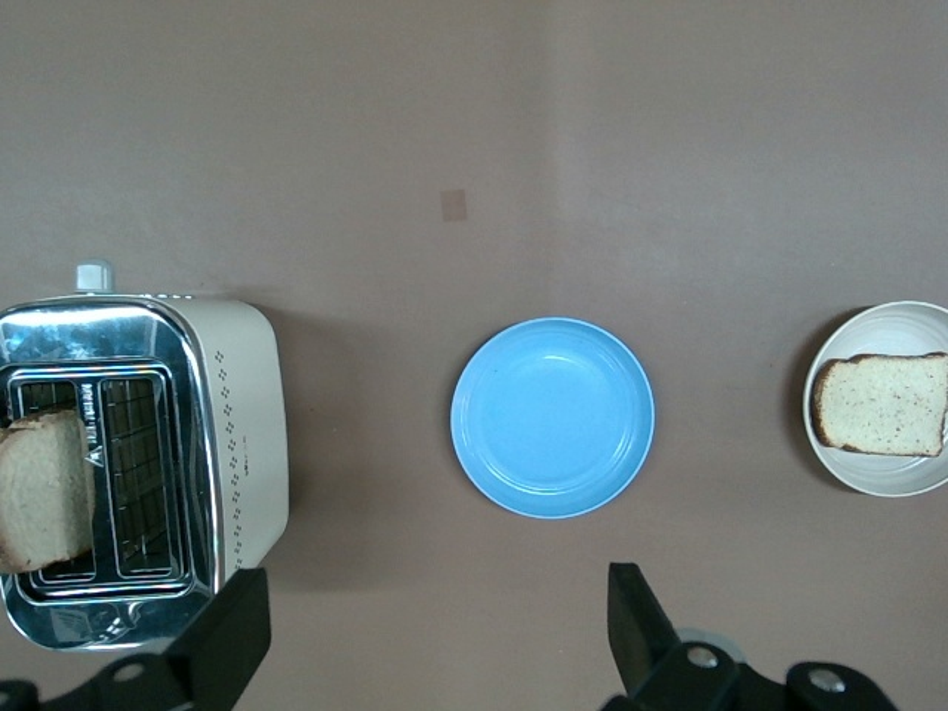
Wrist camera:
If a right-to-left scan line sweeps across the photo, does it pass the gripper after or before the toaster? before
Would the toaster be right of centre in a horizontally flipped copy of this image? yes
